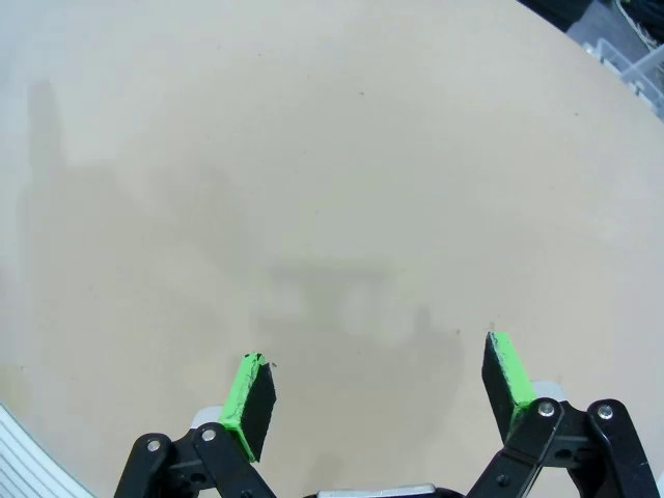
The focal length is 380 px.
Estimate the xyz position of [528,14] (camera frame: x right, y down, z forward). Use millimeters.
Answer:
(200, -248, 290)

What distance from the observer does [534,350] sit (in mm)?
248

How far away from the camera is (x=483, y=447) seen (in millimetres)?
239

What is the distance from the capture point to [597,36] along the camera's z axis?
1276mm

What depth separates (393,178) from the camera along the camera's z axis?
25.9cm

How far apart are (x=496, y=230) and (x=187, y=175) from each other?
0.228 m

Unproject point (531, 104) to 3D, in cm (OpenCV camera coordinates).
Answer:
(17.0, -13.1, 27.3)

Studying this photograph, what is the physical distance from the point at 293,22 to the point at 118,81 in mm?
157

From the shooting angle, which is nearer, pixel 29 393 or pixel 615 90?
pixel 29 393

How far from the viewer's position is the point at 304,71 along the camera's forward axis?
0.876ft

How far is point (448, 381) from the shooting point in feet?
0.799

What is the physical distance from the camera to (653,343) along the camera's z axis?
0.253 meters

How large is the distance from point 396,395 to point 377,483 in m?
0.069

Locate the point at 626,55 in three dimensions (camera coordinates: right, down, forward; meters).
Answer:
(1.478, -1.015, 1.270)

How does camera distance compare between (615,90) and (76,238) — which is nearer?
(76,238)

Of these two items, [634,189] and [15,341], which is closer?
[15,341]

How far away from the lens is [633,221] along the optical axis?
0.870 feet

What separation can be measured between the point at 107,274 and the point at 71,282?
0.036 metres

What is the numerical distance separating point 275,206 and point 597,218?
10.35 inches

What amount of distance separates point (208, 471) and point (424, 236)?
0.694 ft

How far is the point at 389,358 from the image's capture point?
24.4cm
